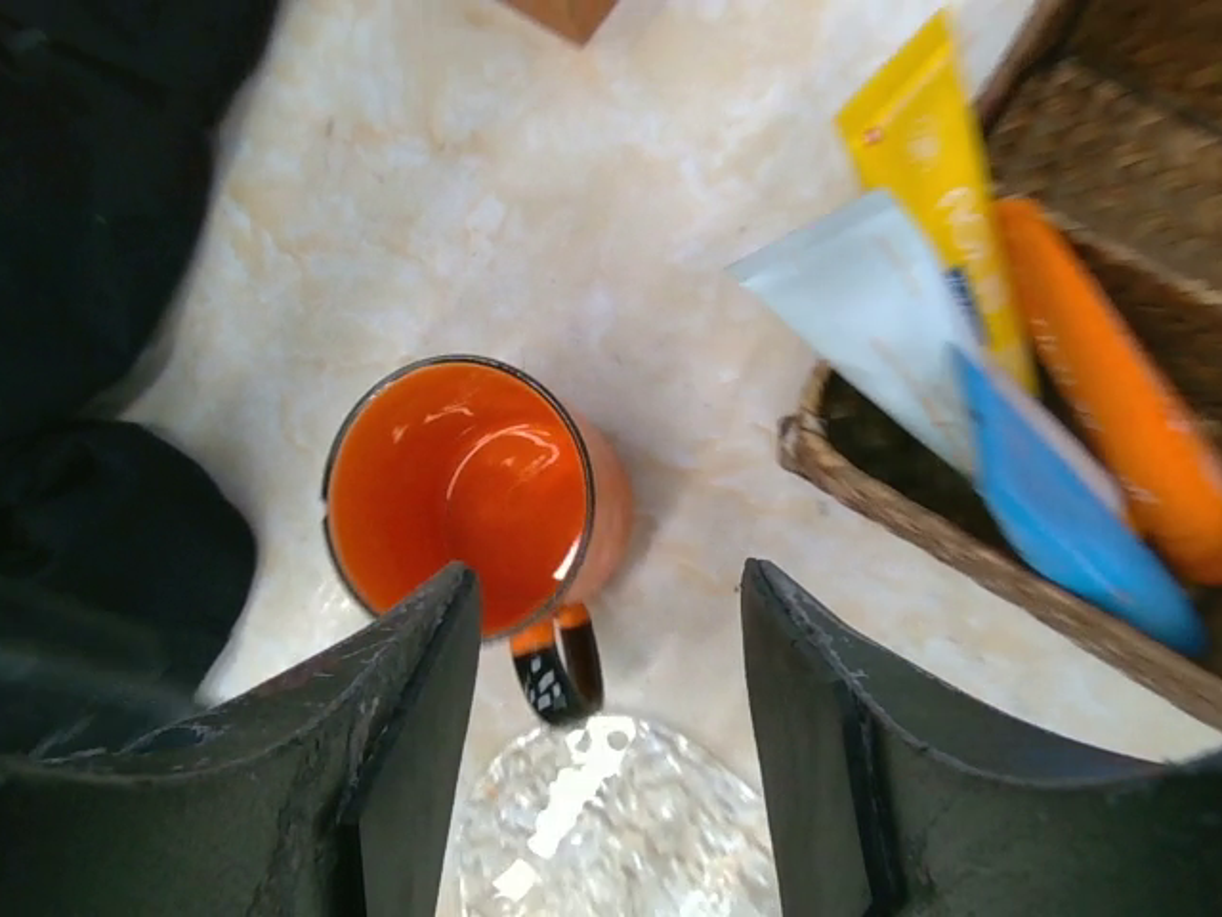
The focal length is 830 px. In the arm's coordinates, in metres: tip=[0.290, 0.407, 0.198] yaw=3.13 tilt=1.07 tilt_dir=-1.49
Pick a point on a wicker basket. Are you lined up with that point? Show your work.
Wicker basket: at (1213, 128)
Going straight down, the gripper lands at: (695, 601)
Offset right in the picture ~ 0.196 m
Offset up in the picture ~ 0.171 m
Picture right, in the arm's axes = (cos(yaw), sin(yaw)) = (cos(3.13), sin(3.13)) = (-1.000, 0.012)
Picture up, in the arm's axes = (-sin(yaw), cos(yaw)) = (-0.012, -1.000)
Move = offset right * picture right + offset up * picture up = 0.196 * (-1.000, 0.012) + 0.171 * (-0.012, -1.000) = (-0.198, -0.169) m
Goal = tip + move = (0.290, 0.407) + (-0.198, -0.169) = (0.092, 0.238) m
Length of the move = sqrt((-0.198)**2 + (-0.169)**2) = 0.260 m
Lined up (within 0.02 m)? 0.260 >= 0.02, so no
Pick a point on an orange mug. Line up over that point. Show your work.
Orange mug: at (478, 478)
Going straight down, the gripper lands at: (695, 601)
Offset right in the picture ~ -0.082 m
Offset up in the picture ~ 0.046 m
Picture right, in the arm's axes = (cos(yaw), sin(yaw)) = (cos(3.13), sin(3.13)) = (-1.000, 0.012)
Picture up, in the arm's axes = (-sin(yaw), cos(yaw)) = (-0.012, -1.000)
Move = offset right * picture right + offset up * picture up = -0.082 * (-1.000, 0.012) + 0.046 * (-0.012, -1.000) = (0.081, -0.047) m
Goal = tip + move = (0.290, 0.407) + (0.081, -0.047) = (0.371, 0.360) m
Length of the move = sqrt(0.081**2 + (-0.047)**2) = 0.094 m
Lined up to begin with (within 0.02 m)? 0.094 >= 0.02, so no
